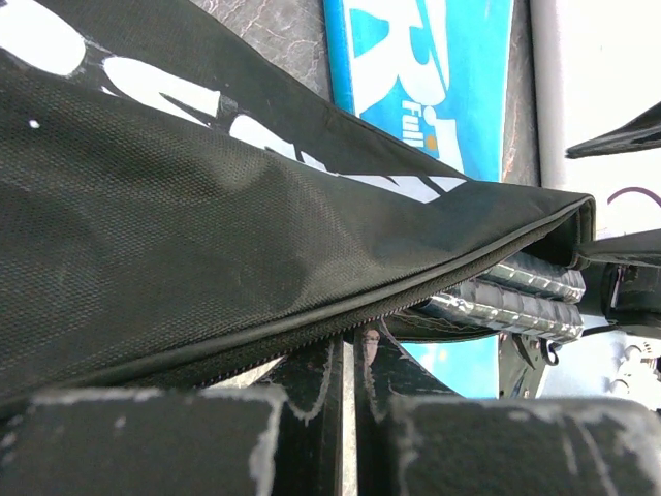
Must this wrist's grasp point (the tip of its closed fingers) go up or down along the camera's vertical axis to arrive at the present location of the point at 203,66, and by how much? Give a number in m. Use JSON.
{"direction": "up", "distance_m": 0.092}

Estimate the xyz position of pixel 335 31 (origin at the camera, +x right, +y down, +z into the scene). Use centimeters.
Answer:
(0.3, -12.3, 25.3)

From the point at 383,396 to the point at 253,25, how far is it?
21.3cm

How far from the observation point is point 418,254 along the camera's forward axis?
13.9 centimetres

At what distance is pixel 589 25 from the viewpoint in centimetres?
42.9

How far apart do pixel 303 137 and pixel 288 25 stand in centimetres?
7.6

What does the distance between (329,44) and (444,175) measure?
10.0 cm

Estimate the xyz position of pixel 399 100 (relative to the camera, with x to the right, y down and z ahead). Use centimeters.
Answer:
(4.5, -9.5, 28.7)

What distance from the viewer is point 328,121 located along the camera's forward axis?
0.735 feet

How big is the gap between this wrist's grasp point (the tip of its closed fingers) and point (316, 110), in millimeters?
114

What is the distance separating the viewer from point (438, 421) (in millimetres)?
32

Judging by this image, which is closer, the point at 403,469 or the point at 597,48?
the point at 403,469

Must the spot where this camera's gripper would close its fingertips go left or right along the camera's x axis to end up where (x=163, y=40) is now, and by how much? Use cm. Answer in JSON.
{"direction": "left", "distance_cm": 7.0}

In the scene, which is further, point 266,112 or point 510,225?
point 266,112

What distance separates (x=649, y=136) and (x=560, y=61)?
307 mm

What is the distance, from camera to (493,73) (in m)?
0.354

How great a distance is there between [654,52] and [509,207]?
0.369m

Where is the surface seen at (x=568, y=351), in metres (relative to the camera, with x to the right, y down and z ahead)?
(0.323, 0.141, 0.584)

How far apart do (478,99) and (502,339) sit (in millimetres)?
236

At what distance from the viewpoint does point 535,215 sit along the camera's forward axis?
18.4 centimetres

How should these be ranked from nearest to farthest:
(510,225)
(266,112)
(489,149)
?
(510,225) → (266,112) → (489,149)

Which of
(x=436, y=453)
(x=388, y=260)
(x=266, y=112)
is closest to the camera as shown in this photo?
(x=436, y=453)

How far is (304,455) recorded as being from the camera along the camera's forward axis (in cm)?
4.8

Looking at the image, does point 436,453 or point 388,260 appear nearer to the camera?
point 436,453

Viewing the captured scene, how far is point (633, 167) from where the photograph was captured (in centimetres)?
48.7

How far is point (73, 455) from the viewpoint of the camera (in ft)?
0.105

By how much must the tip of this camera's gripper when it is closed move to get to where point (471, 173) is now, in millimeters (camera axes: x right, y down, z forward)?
(101, -76, 187)
